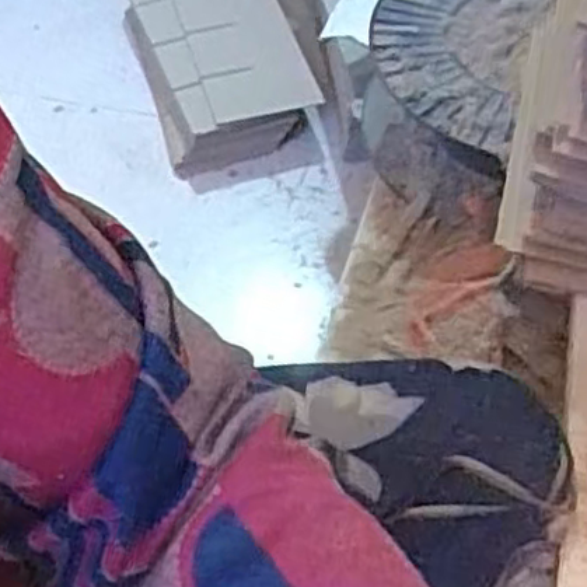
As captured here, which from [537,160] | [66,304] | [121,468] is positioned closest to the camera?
[66,304]

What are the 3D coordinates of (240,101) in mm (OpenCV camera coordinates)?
(-61, -220, 1043)

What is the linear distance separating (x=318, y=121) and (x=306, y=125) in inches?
0.64

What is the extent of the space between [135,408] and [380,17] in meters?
0.55

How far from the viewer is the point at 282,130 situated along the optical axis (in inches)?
41.44

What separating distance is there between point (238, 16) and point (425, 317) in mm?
587

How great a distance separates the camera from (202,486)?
293 millimetres

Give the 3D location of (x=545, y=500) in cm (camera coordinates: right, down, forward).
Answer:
(12.3, 10.1, 48.3)

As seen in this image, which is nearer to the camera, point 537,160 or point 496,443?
point 496,443

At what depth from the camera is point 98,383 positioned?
26.6cm

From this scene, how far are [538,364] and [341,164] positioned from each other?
491 mm

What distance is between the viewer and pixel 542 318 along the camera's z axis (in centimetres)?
65.3

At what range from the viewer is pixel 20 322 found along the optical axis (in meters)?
0.24

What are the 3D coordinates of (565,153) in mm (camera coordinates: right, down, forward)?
(147, -76, 509)

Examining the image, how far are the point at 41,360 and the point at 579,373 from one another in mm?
383

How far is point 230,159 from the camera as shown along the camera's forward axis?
1.06 metres

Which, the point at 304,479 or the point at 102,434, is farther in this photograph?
the point at 304,479

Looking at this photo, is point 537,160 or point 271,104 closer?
point 537,160

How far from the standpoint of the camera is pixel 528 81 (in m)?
0.68

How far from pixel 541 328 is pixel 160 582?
0.42 metres

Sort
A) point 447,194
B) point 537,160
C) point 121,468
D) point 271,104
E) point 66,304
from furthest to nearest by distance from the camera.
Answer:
point 271,104 → point 447,194 → point 537,160 → point 121,468 → point 66,304

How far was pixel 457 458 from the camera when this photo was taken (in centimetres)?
47.2

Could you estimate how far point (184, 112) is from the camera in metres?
1.07
